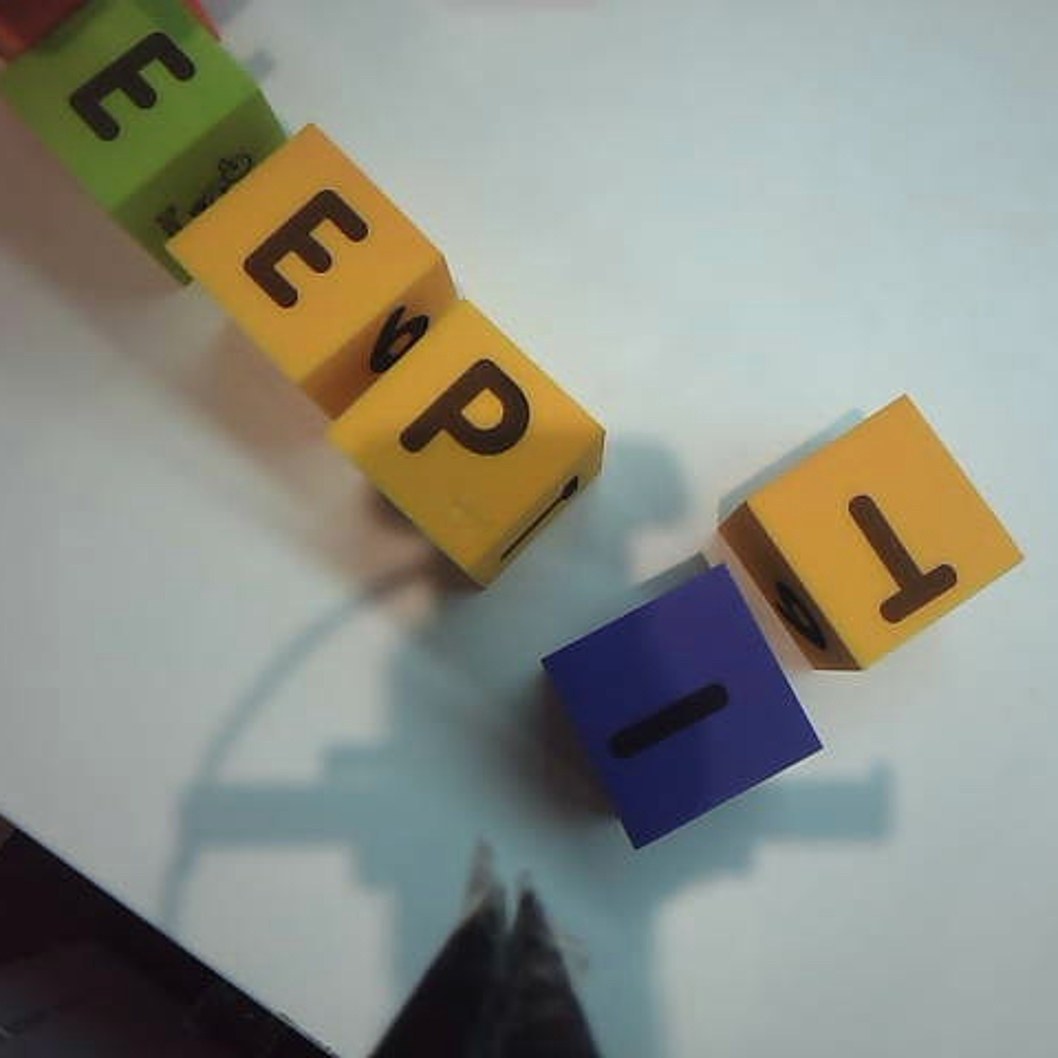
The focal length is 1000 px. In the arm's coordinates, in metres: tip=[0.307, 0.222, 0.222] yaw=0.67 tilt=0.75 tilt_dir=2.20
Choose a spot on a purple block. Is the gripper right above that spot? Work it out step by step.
Purple block: pixel (682, 704)
Going straight down, the gripper lands at: (552, 787)
Error right in the picture ~ 0.032 m
Error up in the picture ~ 0.022 m
Picture right, in the arm's axes = (cos(yaw), sin(yaw)) = (cos(0.67), sin(0.67)) = (0.784, 0.621)
Picture up, in the arm's axes = (-sin(yaw), cos(yaw)) = (-0.621, 0.784)
Move = error right * picture right + error up * picture up = 0.032 * (0.784, 0.621) + 0.022 * (-0.621, 0.784) = (0.011, 0.037) m
Goal = tip + move = (0.307, 0.222) + (0.011, 0.037) = (0.318, 0.259) m
Distance to move = sqrt(0.011**2 + 0.037**2) = 0.039 m
Lined up (within 0.02 m)? 0.039 >= 0.02, so no
